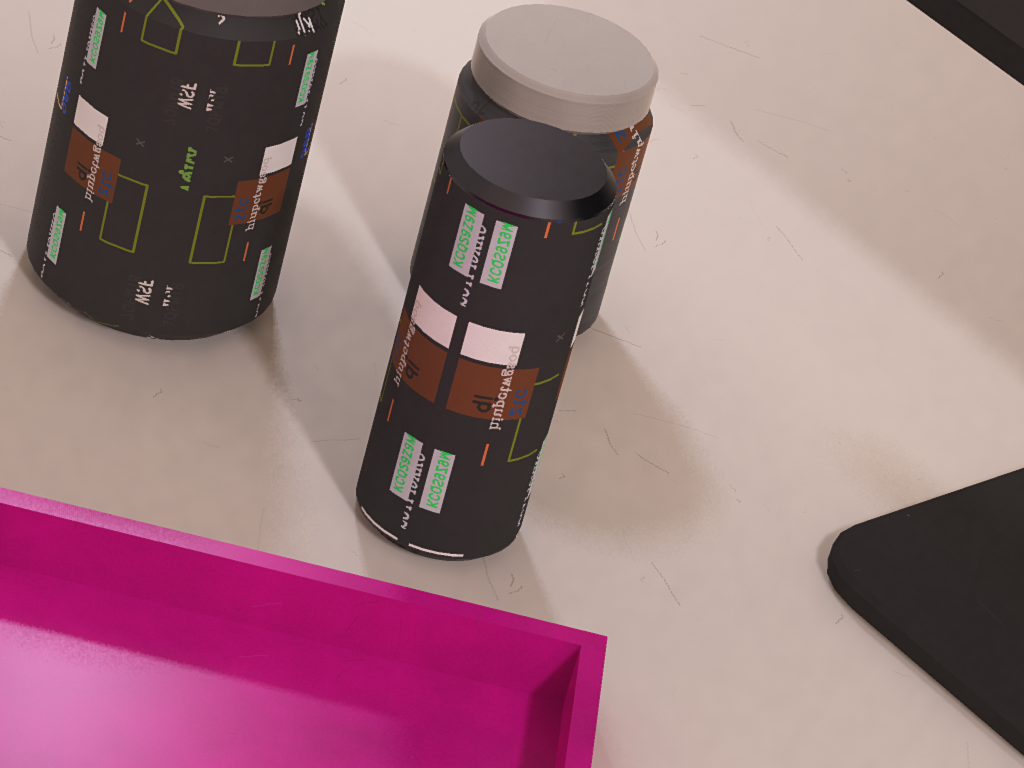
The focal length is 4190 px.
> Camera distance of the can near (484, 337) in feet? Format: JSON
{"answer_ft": 4.1}
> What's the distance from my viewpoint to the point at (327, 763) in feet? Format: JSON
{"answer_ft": 3.9}
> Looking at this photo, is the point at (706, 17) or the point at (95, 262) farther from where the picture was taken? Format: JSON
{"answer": "point at (706, 17)"}
